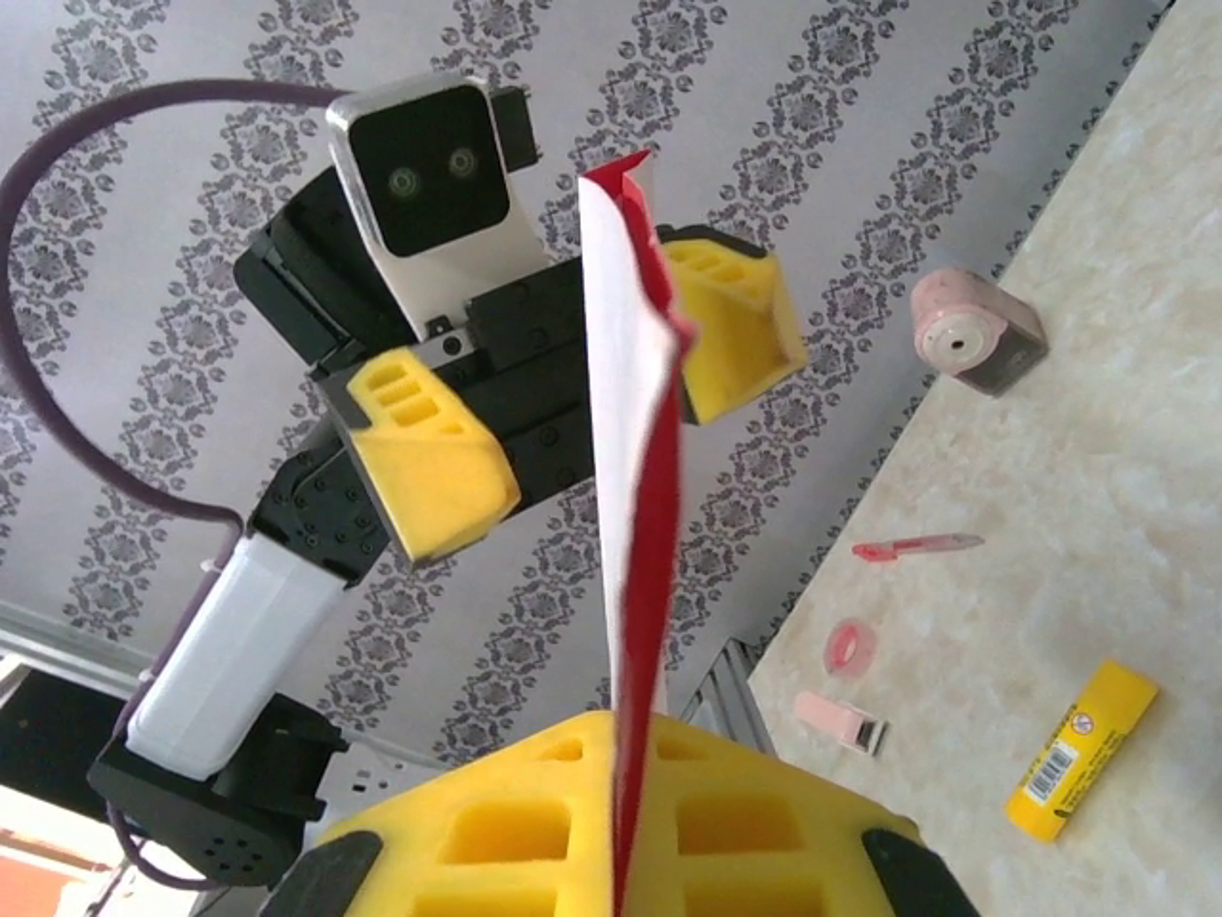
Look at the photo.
nearest pick (the red pen located at column 875, row 553, the glue stick located at column 1117, row 696)	glue stick
the glue stick located at column 1117, row 696 size along longest axis (centimeters)	9.6
